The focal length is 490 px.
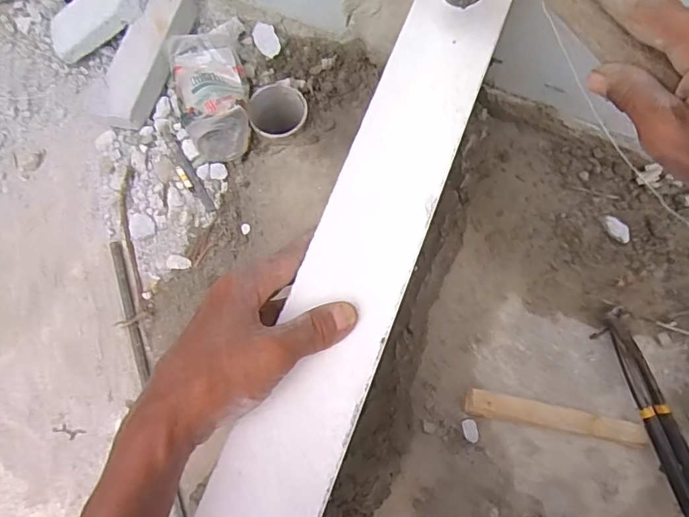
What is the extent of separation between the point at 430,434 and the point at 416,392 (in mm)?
47

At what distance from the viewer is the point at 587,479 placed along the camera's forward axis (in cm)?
50.8

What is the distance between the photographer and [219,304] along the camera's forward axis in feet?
0.985

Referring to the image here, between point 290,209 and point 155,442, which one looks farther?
point 290,209

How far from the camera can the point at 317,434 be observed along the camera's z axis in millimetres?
320

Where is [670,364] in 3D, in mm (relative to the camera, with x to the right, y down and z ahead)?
(355, 116, 536)

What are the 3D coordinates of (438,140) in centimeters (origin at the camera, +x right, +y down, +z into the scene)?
(7.2, -9.0, 37.5)

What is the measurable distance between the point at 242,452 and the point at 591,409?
391 mm

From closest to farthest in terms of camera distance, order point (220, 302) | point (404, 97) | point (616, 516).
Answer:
point (220, 302) → point (404, 97) → point (616, 516)

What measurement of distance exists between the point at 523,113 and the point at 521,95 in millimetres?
26

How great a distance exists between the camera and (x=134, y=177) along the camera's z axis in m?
0.610

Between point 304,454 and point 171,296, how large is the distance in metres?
0.332

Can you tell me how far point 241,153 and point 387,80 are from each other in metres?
0.284

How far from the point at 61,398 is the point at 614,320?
61.7 cm

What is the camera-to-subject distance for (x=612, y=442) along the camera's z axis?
1.687 feet

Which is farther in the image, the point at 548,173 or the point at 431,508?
the point at 548,173

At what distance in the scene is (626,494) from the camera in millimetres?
509

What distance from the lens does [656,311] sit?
550 mm

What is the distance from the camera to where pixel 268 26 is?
0.656 meters

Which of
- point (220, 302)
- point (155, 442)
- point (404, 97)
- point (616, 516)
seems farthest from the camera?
point (616, 516)

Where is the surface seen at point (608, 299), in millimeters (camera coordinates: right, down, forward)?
(298, 46, 554)

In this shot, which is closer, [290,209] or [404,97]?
[404,97]

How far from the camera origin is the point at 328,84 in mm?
644
